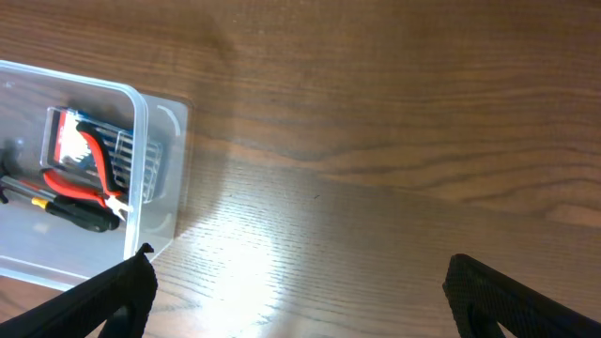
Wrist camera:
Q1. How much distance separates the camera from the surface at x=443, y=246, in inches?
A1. 12.2 in

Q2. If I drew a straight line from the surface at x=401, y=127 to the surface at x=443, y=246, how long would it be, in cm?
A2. 13.0 cm

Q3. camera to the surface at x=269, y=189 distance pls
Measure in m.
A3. 0.328 m

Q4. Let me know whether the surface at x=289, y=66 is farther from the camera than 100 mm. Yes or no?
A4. yes

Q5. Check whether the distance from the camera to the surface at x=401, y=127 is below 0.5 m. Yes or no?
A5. yes

